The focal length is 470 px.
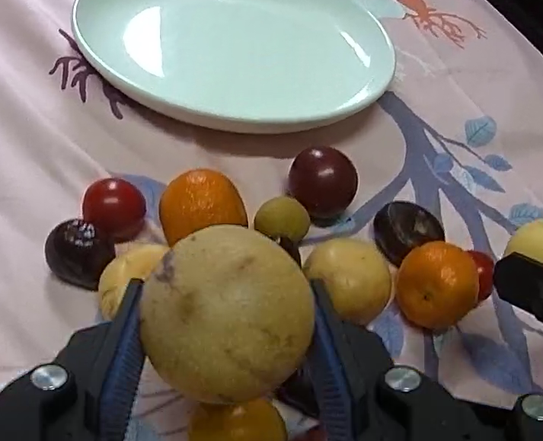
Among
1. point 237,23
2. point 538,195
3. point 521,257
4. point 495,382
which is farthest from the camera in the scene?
point 237,23

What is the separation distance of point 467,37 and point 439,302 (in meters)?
0.364

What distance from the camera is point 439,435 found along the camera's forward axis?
65mm

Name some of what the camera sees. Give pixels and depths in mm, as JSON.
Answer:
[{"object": "empty white oval plate", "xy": [232, 49], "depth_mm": 353}, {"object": "tan round pear", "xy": [228, 316], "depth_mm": 94}]

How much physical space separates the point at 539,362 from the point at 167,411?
0.694 ft

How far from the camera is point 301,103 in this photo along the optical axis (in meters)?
0.327

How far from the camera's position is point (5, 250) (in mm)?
214

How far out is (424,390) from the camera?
3.02 inches

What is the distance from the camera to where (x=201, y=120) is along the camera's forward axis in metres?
0.271

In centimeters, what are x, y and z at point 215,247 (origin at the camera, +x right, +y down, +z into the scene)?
(-1.2, 0.6, 10.3)

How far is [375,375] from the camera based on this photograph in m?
0.084

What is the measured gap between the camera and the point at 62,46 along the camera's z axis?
1.015 ft

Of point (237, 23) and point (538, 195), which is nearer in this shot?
point (538, 195)

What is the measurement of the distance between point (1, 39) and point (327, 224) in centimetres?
29.3

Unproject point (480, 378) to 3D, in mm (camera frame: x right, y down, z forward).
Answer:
(116, 89, 230)

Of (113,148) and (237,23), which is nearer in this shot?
(113,148)

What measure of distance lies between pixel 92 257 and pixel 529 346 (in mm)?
250

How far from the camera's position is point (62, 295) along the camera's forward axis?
0.209m
